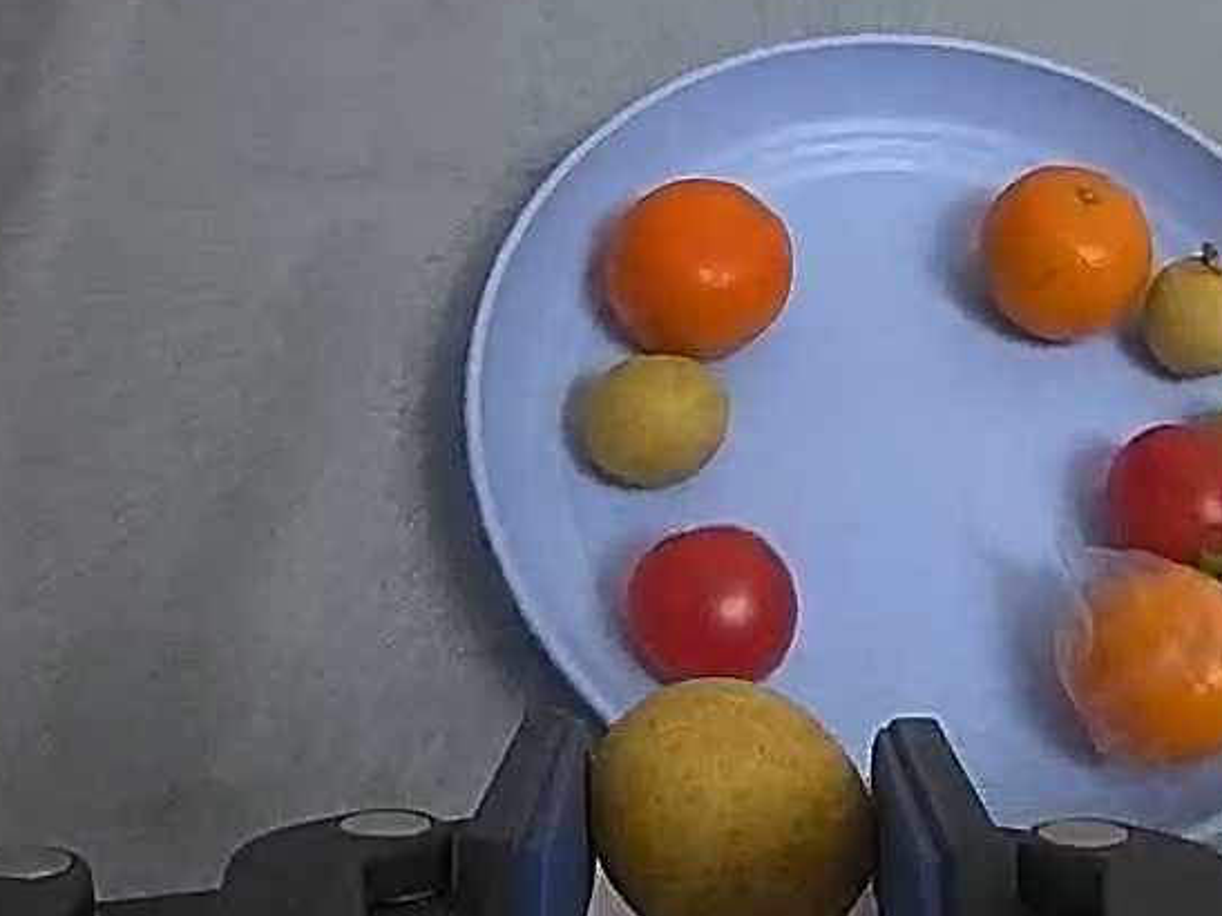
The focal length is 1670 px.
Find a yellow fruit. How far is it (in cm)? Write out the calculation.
Pixel: (733, 821)
Opposite edges: (639, 911), (823, 728)
Size in pixels = sqrt((823 - 639)^2 + (911 - 728)^2) = 260 px
Actual size ≈ 2.1 cm
Depth = focal length * actual size / size in pixels = 1670 * 2.1 / 260 = 13.5 cm
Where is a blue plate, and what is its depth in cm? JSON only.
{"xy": [919, 459], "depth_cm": 34.5}
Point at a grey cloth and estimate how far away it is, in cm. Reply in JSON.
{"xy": [36, 54], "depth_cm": 36.3}
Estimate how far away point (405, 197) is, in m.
0.373
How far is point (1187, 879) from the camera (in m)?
0.097
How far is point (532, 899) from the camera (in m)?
0.104
